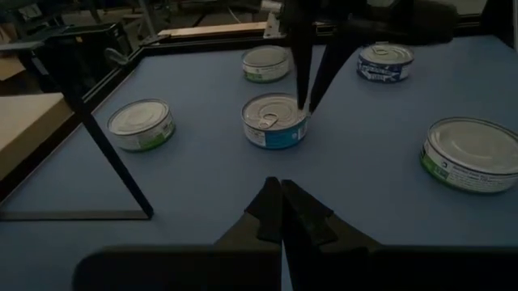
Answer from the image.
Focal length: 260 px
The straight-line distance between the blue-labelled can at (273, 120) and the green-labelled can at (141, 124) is 0.176 metres.
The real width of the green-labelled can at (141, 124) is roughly 0.077 metres.
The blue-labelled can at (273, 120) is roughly 0.078 metres across.
